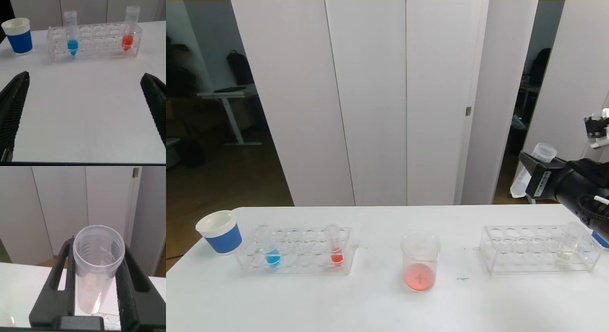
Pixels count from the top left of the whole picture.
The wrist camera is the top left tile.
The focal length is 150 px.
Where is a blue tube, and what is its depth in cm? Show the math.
Position in the image: (71, 34)
Endpoints: (70, 10), (71, 55)
Size in pixels = √((71 − 70)² + (55 − 10)²) = 45 px
True size ≈ 11.1 cm
Distance = focal length × true size / size in pixels = 150 × 11.1 / 45 = 37.0 cm
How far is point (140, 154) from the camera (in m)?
0.215
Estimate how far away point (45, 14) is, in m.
1.236
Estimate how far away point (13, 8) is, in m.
1.076
